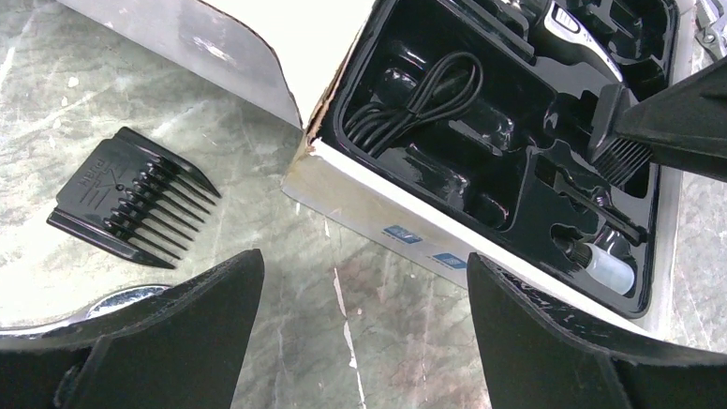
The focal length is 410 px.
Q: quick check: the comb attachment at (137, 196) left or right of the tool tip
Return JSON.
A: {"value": "left"}
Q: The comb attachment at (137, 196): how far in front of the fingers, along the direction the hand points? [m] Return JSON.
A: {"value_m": 0.031}
